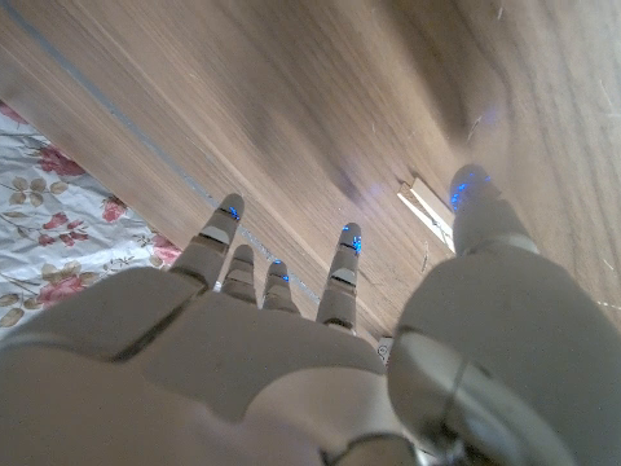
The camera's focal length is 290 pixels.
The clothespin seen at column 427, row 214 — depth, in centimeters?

~18.4 cm

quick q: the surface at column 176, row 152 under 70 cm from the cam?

yep

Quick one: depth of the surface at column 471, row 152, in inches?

~5.6 in

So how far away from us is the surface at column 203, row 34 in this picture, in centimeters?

~18.3 cm

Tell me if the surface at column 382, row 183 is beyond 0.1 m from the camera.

yep

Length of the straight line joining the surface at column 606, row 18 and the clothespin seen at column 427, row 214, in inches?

~4.4 in

